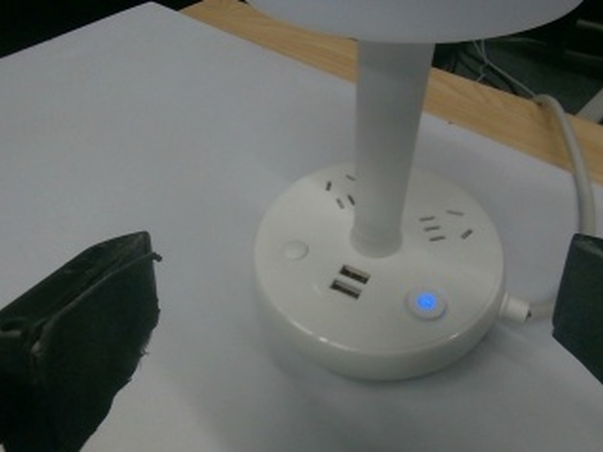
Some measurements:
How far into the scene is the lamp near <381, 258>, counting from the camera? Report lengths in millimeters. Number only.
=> 184
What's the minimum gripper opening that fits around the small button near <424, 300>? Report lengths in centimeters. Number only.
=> 1.5
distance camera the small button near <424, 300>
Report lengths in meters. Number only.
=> 0.168
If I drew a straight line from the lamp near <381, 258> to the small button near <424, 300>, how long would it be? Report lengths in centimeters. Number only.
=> 2.7
